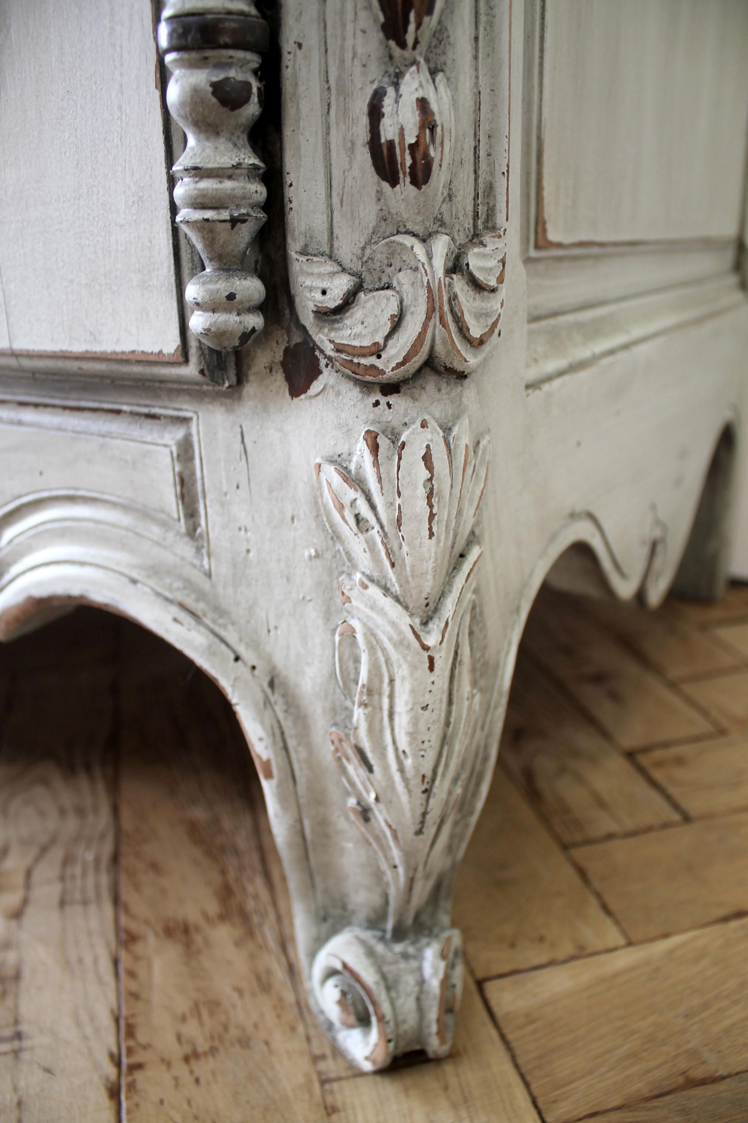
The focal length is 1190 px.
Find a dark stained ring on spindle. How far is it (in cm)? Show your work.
Pixel: (212, 33)
Edge pixels: (158, 34), (269, 33)
Size in pixels = sqrt((269 - 158)^2 + (34 - 33)^2) = 111 px
Physical size ≈ 3.1 cm
Distance from the camera = focal length * physical size / size in pixels = 1190 * 3.1 / 111 = 33.2 cm
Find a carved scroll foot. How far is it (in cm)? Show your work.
Pixel: (389, 994)
Edge pixels: (315, 999), (461, 987)
Size in pixels = sqrt((461 - 315)^2 + (999 - 987)^2) = 146 px
Physical size ≈ 5.1 cm
Distance from the camera = focal length * physical size / size in pixels = 1190 * 5.1 / 146 = 41.6 cm
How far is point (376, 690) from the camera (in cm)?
38.6
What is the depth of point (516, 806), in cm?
55.8
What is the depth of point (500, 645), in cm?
42.6
